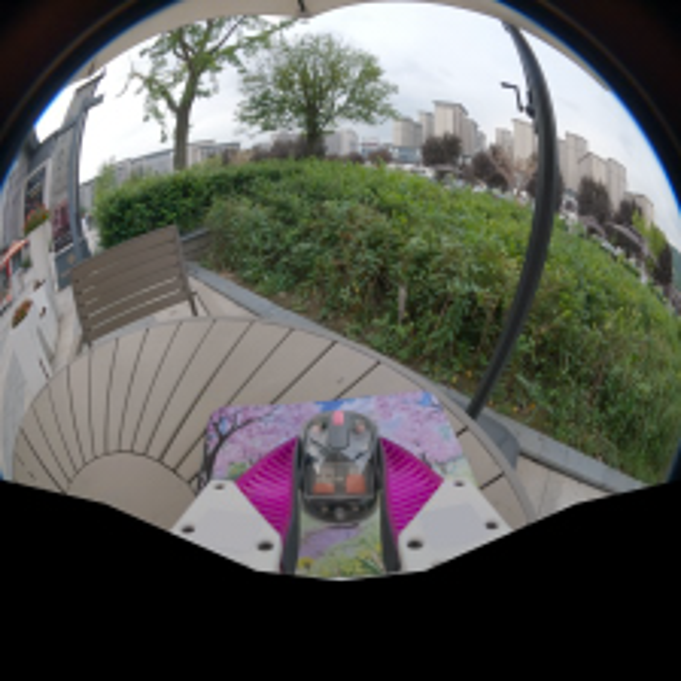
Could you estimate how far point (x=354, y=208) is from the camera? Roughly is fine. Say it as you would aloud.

six feet

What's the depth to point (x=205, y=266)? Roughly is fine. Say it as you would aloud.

nine feet

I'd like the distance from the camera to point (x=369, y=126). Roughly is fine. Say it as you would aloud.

fifteen feet

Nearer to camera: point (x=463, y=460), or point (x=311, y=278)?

point (x=463, y=460)

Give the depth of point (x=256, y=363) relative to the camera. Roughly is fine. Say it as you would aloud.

one foot

